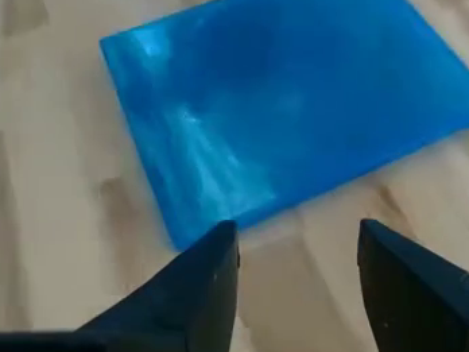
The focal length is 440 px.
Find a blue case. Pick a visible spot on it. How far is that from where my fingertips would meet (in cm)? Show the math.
Where the fingertips would meet: at (295, 237), depth ≈ 10.9 cm
Blue case: at (295, 81), depth ≈ 23.8 cm
Forward = object depth - fingertip depth = 23.8 - 10.9 = 12.9 cm
Right of the fingertips ≈ 1.3 cm
Down from the fingertips ≈ -6.3 cm
Total distance = sqrt(forward^2 + right^2 + down^2) = sqrt(12.9^2 + 1.3^2 + (-6.3)^2) = 14.4 cm
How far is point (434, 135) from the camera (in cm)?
21.7
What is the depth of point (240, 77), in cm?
24.1
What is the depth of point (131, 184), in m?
0.223
